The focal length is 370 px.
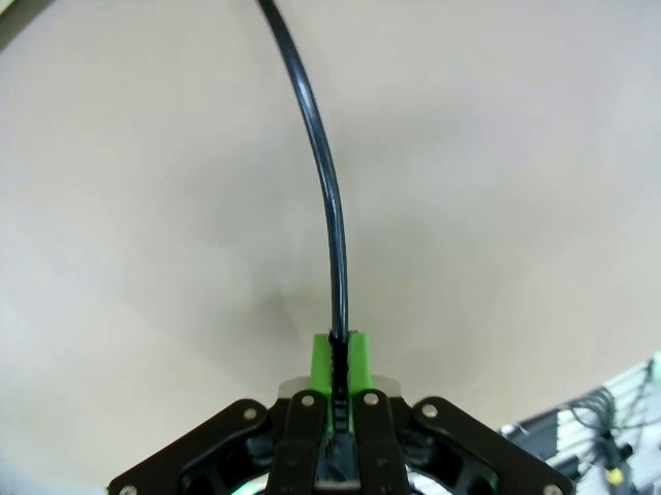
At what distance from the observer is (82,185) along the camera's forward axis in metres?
0.20

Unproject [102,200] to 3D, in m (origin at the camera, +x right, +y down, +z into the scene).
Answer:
(-0.144, -0.035, 0.205)

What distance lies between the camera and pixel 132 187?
7.95 inches

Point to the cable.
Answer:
(322, 165)

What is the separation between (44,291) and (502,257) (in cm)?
31.9

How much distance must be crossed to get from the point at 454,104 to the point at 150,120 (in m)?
0.17

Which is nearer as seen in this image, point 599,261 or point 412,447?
point 412,447

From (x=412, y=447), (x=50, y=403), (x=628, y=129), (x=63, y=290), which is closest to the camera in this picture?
(x=412, y=447)

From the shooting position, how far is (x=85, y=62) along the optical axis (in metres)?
0.18

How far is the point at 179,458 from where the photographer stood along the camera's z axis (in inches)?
3.16

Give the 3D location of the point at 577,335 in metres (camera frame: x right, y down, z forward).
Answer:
(0.167, 0.054, 0.212)

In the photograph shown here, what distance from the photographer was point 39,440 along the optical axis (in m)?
0.28

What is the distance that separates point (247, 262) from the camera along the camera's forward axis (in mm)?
211

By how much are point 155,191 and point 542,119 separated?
22.7cm

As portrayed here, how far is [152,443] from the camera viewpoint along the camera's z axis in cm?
26.0

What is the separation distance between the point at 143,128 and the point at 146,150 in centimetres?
1.3

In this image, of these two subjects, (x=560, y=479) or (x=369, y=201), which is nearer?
(x=560, y=479)

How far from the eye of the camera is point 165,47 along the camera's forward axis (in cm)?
17.8
